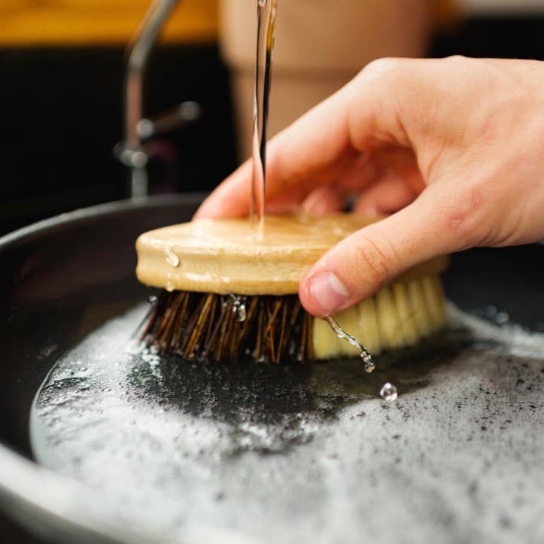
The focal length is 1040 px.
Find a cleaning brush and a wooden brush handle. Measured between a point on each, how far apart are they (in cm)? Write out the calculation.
Cleaning brush: pixel (262, 293), depth: about 38.5 cm
Wooden brush handle: pixel (247, 254), depth: about 38.0 cm
Difference in the image plane: about 1.5 cm
Depth difference = 38.5 - 38.0 = 0.5 cm
Distance = sqrt(difference in the image plane^2 + depth difference^2) = sqrt(1.5^2 + 0.5^2) = 1.6 cm
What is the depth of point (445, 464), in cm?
33.1
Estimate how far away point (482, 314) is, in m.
0.470
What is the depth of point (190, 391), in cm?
37.3
